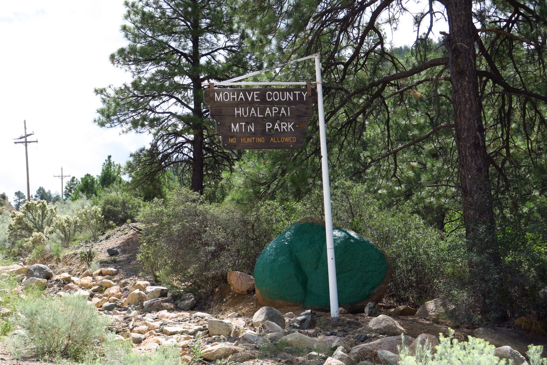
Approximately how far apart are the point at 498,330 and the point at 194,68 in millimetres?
12657

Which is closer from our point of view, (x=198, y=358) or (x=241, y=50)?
(x=198, y=358)

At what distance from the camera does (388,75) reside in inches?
348

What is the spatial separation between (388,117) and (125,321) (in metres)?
5.70

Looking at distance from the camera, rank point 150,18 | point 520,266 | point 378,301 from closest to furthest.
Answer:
point 520,266 → point 378,301 → point 150,18

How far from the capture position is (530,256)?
227 inches

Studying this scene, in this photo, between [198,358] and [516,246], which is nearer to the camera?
[198,358]

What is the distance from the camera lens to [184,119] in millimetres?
14977

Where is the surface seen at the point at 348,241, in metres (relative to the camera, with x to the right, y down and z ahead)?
(1.16, 0.90, 7.25)

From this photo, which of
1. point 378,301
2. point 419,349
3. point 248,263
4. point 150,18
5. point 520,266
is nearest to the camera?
point 419,349

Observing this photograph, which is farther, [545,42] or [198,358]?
[545,42]

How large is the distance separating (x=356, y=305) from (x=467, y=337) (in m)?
1.65

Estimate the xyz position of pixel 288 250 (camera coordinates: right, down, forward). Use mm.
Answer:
(242, 1065, 7383)

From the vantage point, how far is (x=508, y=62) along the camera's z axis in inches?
352

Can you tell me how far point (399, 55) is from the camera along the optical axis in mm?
10758

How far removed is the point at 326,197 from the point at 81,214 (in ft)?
52.9

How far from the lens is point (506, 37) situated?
8.34 metres

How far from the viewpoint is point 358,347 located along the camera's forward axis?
15.9 ft

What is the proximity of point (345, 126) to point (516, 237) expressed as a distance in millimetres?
3565

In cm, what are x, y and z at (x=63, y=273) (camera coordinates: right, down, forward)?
(-584, 253, 1308)

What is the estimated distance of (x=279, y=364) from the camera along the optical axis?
179 inches

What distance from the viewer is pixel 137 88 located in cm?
1558

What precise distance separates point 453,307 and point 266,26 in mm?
5669
